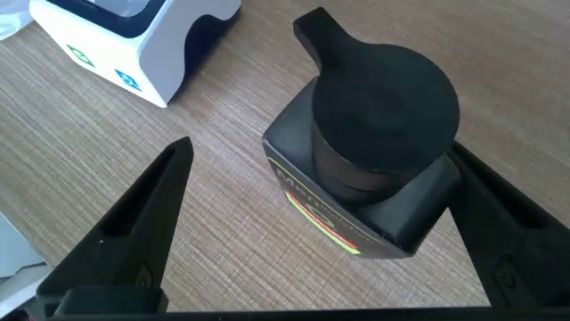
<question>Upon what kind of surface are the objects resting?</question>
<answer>The objects are resting on a brownish surface with a wood-like grain.</answer>
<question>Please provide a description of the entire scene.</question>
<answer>A dark container with a round black lid stands between two black gripper fingers, and its label bears red and yellow-green stripes. A white object with a dark top and small green and blue markings lies near the upper left. Both rest on a brownish surface with a fine, streaked grain.</answer>
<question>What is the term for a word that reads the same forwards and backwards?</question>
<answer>A palindrome.</answer>
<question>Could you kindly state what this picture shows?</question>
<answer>The picture shows a dark, lidded container between the black fingers of a gripper, with a white and dark object nearby on a brownish surface.</answer>
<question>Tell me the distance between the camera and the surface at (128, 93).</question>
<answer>8.9 in</answer>
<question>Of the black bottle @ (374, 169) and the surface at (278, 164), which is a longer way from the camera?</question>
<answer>The surface at (278, 164)</answer>
